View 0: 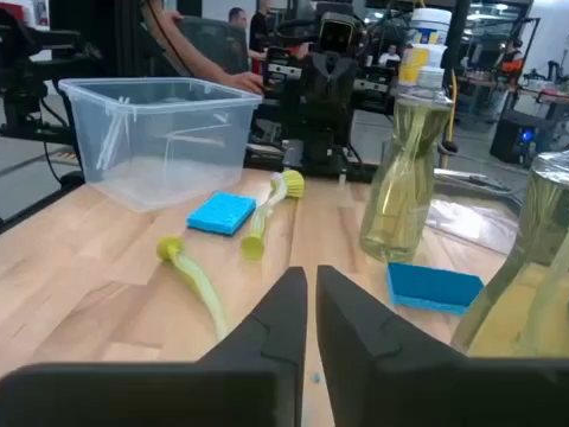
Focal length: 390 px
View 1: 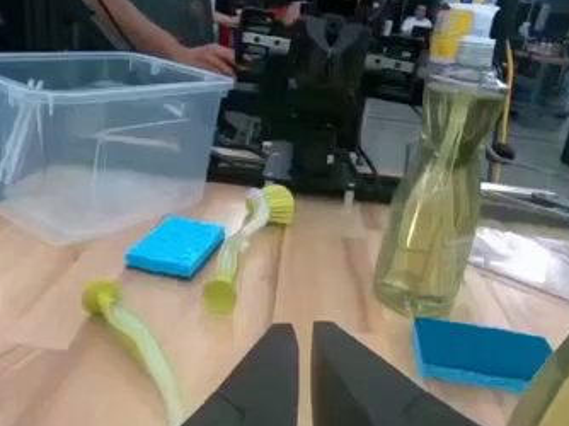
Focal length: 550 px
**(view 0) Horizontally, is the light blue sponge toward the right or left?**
Right

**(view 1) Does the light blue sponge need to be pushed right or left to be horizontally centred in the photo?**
Left

